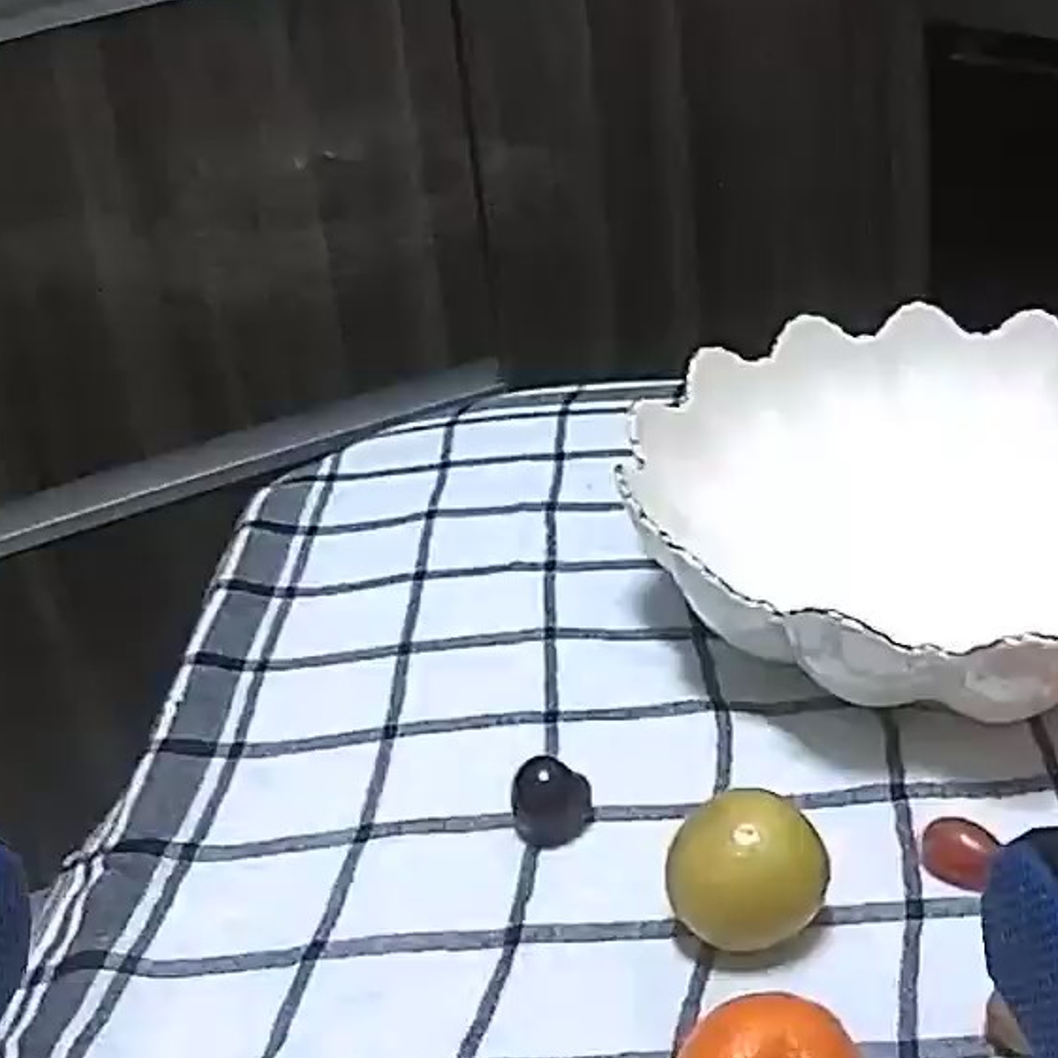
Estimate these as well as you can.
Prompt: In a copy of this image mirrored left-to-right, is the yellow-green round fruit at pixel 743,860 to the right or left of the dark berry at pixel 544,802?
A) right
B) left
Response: B

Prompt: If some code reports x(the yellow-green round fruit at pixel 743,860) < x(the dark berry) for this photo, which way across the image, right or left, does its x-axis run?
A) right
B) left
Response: B

